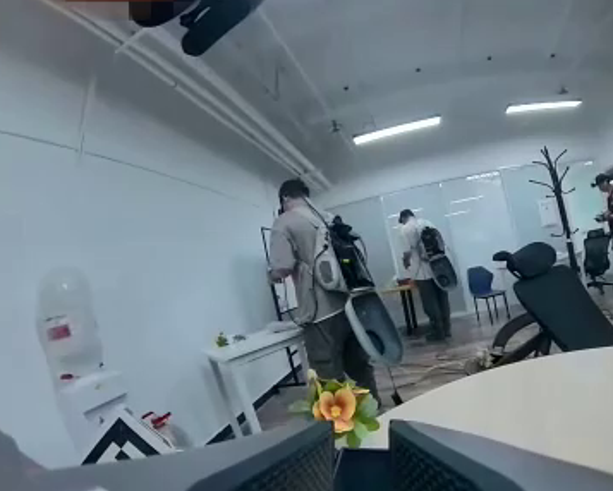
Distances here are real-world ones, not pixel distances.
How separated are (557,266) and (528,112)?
4.704 m

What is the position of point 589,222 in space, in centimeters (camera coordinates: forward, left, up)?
(290.8, -479.2, 67.9)

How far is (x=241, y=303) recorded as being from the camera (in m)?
2.585

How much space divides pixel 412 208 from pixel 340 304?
3.456 metres

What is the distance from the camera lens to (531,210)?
3.405m

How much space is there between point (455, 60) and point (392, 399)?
4.312m

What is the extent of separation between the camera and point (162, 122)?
225.9 cm

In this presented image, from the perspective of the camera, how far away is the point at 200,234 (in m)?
2.382

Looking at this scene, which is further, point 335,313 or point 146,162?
point 146,162

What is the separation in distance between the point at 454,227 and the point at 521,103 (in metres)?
2.159

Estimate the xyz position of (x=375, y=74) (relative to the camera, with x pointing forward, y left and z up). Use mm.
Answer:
(3363, -846, 2443)

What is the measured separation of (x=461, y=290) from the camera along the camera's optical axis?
374.5 centimetres

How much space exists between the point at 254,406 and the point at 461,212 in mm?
4145

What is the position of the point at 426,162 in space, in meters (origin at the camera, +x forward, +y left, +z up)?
(4.223, -2.029, 1.531)

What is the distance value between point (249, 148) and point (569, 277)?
3681mm

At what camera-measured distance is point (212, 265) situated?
2.406 meters

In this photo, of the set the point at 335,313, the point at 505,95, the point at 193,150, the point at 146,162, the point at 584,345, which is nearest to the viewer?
the point at 584,345

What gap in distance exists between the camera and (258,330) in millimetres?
2658

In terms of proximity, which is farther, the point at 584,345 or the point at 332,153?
the point at 332,153

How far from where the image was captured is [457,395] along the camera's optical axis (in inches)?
15.27

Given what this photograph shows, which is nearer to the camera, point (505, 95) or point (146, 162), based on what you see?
point (146, 162)

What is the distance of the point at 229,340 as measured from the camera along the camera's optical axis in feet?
5.759

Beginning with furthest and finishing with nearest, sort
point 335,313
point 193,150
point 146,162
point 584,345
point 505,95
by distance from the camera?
point 505,95 → point 193,150 → point 146,162 → point 335,313 → point 584,345
